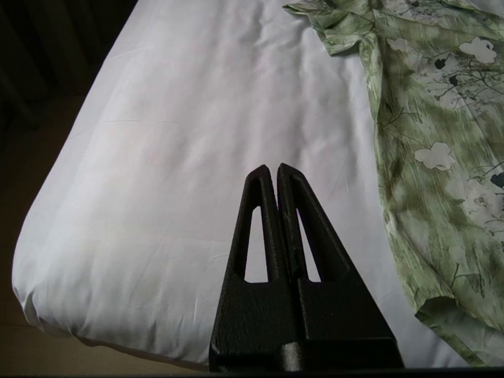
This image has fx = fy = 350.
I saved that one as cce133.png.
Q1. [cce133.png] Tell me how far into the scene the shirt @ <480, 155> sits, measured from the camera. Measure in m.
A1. 0.407 m

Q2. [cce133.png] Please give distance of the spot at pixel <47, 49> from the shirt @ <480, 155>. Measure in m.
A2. 1.430 m

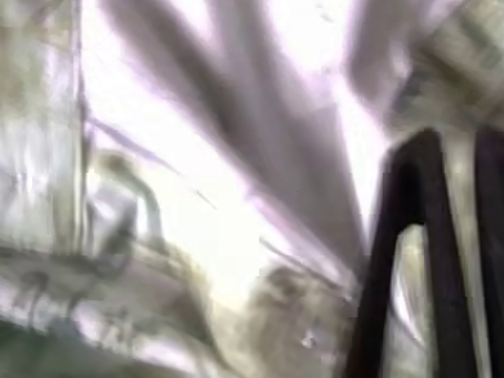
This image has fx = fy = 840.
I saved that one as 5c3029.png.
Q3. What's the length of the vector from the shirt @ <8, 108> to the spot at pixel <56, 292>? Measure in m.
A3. 0.048 m

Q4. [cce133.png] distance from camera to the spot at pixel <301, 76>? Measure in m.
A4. 0.490 m

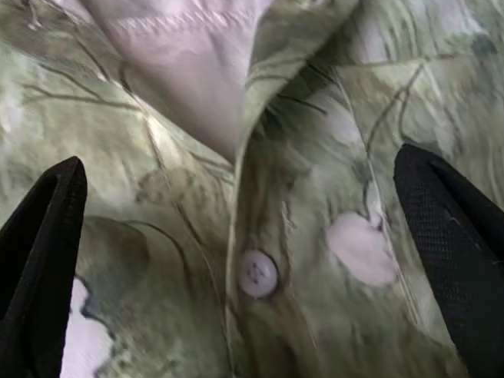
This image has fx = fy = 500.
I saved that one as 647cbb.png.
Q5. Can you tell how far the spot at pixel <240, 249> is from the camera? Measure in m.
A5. 0.149 m

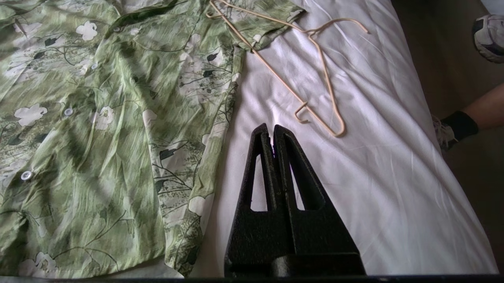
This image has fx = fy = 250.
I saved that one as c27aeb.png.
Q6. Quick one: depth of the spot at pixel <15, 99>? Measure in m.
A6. 0.402 m

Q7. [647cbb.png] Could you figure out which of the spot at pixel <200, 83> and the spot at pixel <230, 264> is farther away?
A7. the spot at pixel <200, 83>

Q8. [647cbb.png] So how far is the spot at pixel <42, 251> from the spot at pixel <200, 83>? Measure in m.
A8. 0.094 m

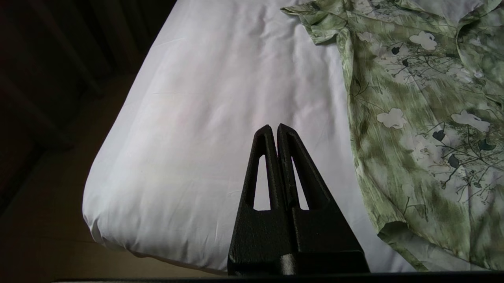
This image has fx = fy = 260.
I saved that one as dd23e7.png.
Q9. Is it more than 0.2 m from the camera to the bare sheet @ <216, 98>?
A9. yes

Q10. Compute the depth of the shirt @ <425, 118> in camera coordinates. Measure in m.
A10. 0.397 m

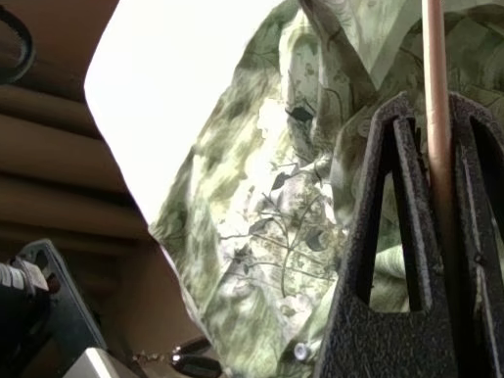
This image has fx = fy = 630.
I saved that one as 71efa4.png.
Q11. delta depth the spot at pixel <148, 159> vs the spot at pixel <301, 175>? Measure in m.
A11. 0.193 m

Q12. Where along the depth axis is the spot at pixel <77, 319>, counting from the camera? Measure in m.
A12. 0.723 m

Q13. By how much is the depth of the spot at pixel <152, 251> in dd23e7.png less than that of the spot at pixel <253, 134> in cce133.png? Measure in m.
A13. 0.108 m

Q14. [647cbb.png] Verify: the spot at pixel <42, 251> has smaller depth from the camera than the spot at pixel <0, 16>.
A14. yes

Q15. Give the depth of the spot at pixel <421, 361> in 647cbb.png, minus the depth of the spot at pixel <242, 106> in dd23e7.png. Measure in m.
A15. -0.251 m

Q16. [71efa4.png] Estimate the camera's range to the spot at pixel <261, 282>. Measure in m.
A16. 0.537 m

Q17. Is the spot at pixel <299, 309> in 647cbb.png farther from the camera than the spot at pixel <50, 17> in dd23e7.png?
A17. no

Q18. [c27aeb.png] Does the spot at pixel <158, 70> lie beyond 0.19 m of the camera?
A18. yes

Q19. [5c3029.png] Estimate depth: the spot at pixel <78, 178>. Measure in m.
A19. 0.223 m

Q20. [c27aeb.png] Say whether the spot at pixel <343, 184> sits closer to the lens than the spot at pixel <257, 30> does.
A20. yes

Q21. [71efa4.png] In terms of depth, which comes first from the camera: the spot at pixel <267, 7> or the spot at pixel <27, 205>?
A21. the spot at pixel <267, 7>

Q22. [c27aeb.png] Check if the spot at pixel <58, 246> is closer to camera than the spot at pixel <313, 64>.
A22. yes

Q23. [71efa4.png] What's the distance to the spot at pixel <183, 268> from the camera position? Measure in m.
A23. 0.643 m

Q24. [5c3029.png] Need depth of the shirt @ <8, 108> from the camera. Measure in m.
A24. 0.223 m

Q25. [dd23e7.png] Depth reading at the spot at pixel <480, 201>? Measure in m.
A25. 0.322 m

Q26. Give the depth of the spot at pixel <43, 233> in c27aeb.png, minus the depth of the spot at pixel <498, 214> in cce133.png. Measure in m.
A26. -0.069 m

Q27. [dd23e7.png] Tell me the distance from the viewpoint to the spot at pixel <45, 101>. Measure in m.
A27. 1.006 m

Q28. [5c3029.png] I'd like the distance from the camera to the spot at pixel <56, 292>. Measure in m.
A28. 0.216 m

